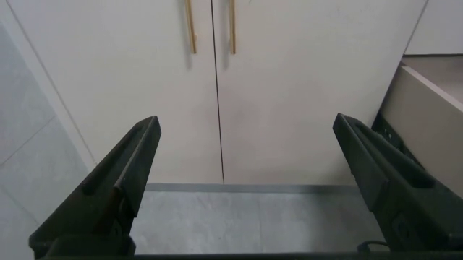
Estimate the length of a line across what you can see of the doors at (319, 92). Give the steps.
Real size ≈ 38.9 cm
Edges: (219, 92), (385, 92)
Size in the image = 385 − 219 = 166 px
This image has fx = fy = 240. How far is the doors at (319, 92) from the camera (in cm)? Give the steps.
Distance = focal length × real size ÷ size in the image = 240 × 38.9 ÷ 166 = 56.2 cm
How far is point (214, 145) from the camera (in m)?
0.67
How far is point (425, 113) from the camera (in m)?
0.45
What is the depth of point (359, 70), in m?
0.51
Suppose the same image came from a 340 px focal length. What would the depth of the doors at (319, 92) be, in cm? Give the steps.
Distance = focal length × real size ÷ size in the image = 340 × 38.9 ÷ 166 = 79.7 cm
